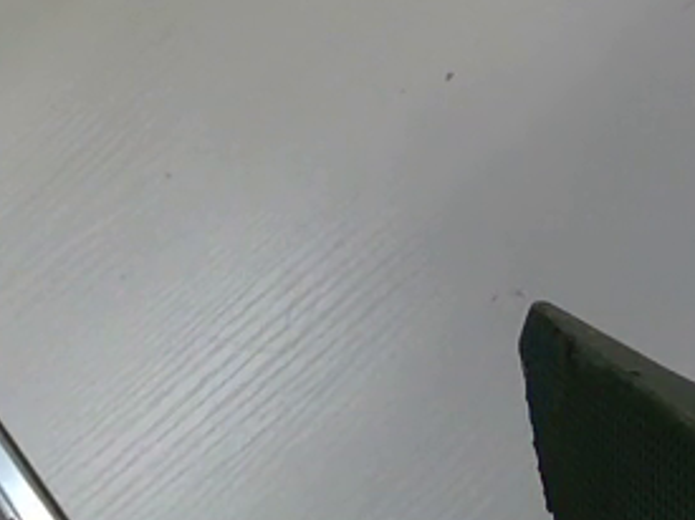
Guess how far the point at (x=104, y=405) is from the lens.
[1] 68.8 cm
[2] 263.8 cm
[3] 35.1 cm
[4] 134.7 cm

3

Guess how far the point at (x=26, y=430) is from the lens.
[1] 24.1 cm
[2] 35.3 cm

2

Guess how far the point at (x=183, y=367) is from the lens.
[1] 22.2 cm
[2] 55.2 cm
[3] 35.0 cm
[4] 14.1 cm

3

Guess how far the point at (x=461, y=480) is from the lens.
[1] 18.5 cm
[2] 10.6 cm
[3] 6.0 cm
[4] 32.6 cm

4

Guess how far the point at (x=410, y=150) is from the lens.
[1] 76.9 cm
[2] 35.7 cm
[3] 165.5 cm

2

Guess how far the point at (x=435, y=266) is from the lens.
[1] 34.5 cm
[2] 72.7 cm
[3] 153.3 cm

1

